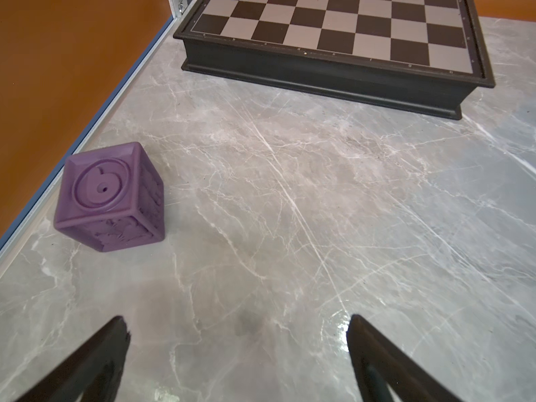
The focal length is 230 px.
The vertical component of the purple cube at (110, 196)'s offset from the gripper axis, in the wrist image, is 2 centimeters up.
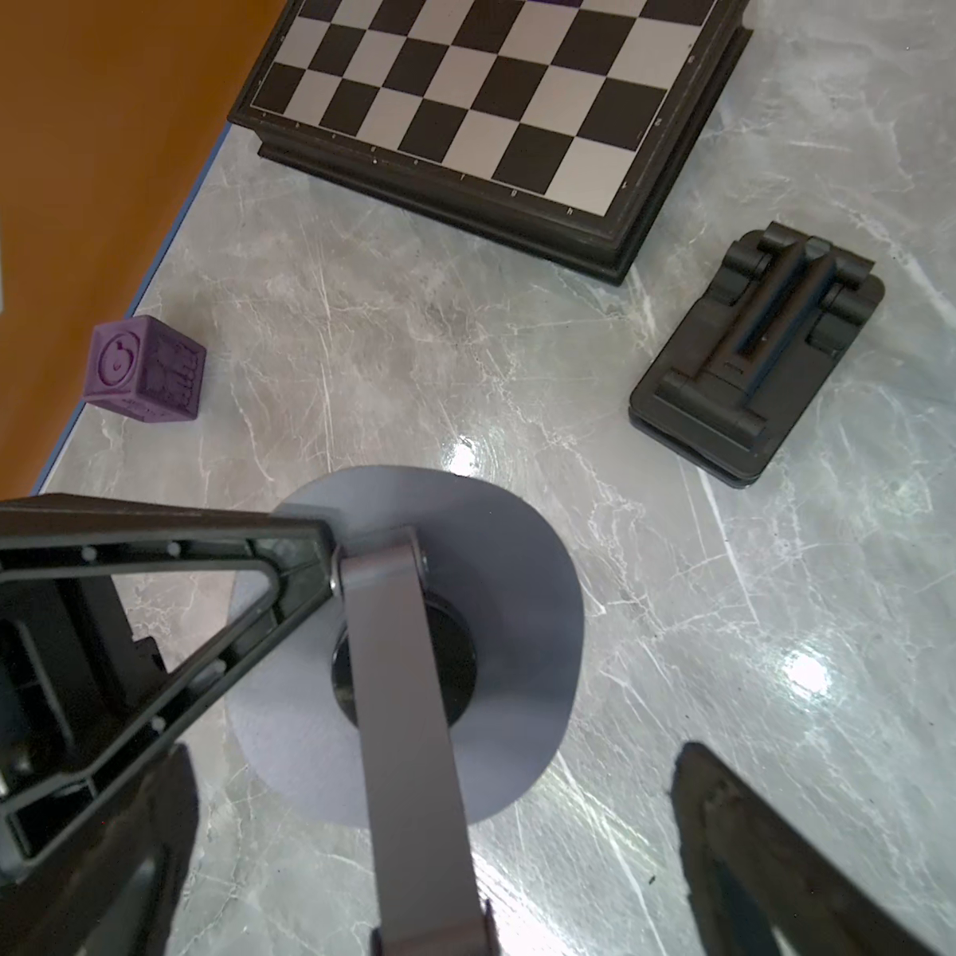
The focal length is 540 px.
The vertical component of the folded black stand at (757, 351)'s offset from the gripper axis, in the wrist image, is 2 centimeters up.
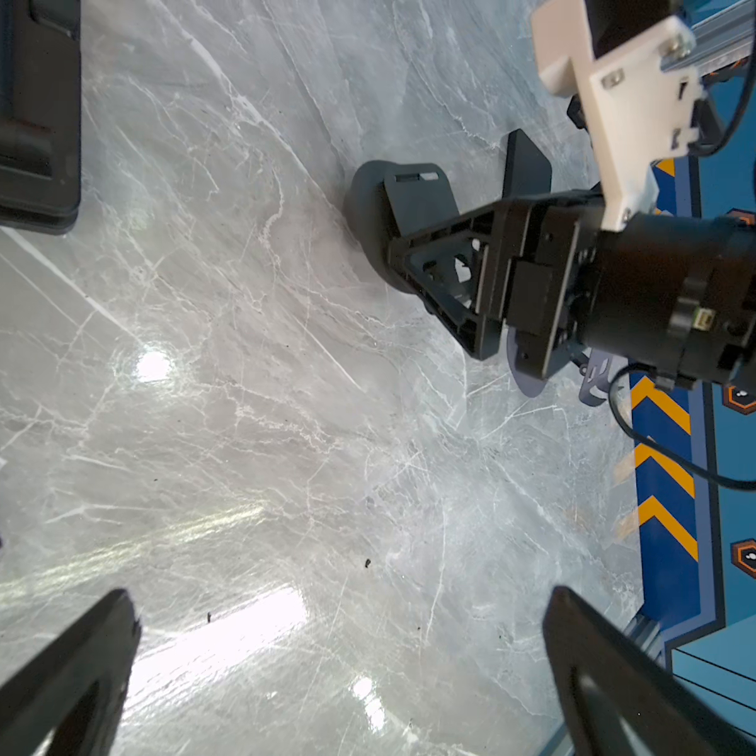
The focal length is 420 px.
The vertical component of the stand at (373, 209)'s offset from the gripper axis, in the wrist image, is 6 centimeters up.
